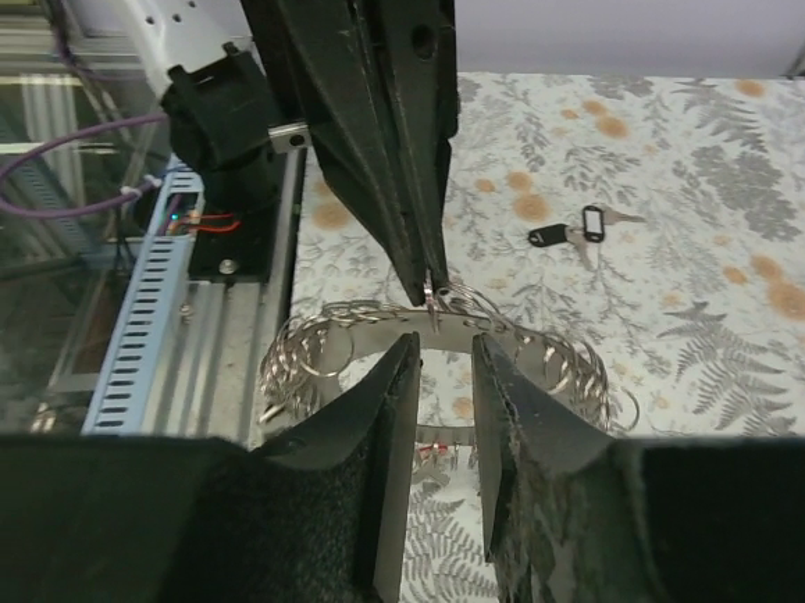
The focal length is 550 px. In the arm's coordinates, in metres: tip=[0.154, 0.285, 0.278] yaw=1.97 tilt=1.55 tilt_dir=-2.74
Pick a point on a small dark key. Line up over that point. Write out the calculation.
Small dark key: at (548, 235)
Going straight down, the gripper lands at: (421, 555)
Gap right in the image ≈ 0.113 m
Gap up in the image ≈ 0.289 m
Image right, in the arm's axes = (cos(yaw), sin(yaw)) = (cos(1.97), sin(1.97)) = (-0.389, 0.921)
Image up, in the arm's axes = (-sin(yaw), cos(yaw)) = (-0.921, -0.389)
Move = gap right × image right + gap up × image up = 0.113 × (-0.389, 0.921) + 0.289 × (-0.921, -0.389) = (-0.310, -0.008) m
Target = tip + move = (0.154, 0.285) + (-0.310, -0.008) = (-0.156, 0.277) m
Length of the move = √((-0.310)² + (-0.008)²) = 0.310 m
Lined up to begin with (within 0.02 m)? 0.310 ≥ 0.02, so no
